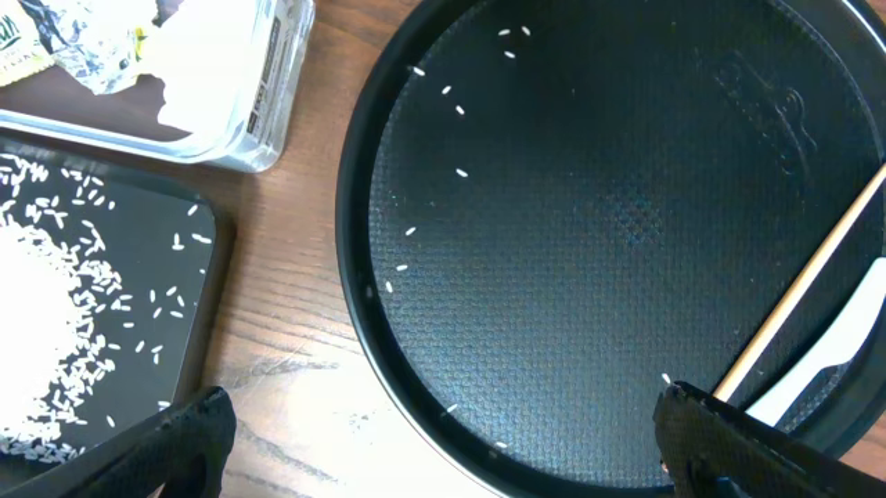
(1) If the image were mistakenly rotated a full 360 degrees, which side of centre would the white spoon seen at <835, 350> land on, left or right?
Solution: Right
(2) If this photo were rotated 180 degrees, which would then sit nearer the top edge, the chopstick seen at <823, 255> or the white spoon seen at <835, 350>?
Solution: The white spoon
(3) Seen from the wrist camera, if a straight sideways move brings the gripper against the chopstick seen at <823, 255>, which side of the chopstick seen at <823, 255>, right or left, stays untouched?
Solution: Right
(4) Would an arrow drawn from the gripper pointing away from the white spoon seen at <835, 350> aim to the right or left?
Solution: Left
